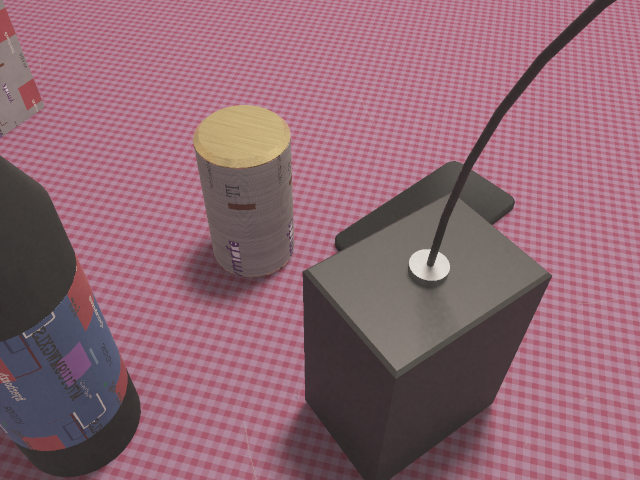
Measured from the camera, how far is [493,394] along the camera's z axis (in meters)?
0.399

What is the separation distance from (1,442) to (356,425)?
0.762 ft

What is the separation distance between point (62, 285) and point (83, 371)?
0.061 metres

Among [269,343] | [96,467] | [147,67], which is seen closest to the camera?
[96,467]

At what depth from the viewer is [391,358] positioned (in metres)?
0.275

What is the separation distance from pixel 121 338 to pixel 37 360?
158 millimetres

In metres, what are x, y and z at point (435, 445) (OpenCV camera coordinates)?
(0.074, 0.132, 0.394)

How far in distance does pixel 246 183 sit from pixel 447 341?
0.605 feet

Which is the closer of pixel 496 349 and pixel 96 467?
pixel 496 349

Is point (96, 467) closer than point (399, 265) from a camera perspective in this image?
No

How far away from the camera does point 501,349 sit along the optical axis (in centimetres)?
34.2

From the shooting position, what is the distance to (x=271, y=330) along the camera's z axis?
0.453 meters

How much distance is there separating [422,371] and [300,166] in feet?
1.061

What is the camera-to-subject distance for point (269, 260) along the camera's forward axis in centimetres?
47.1

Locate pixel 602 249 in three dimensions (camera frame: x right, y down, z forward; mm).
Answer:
(234, 8, 509)

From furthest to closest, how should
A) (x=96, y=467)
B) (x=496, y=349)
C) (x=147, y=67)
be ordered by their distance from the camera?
1. (x=147, y=67)
2. (x=96, y=467)
3. (x=496, y=349)

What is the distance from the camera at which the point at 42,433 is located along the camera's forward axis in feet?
1.096

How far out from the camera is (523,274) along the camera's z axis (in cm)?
30.8

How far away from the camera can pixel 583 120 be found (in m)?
0.625

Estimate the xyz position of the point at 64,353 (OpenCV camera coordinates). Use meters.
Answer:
(-0.125, 0.056, 0.301)

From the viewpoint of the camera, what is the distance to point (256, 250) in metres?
0.458

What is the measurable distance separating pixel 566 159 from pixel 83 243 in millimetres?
444

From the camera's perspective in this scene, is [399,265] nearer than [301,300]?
Yes
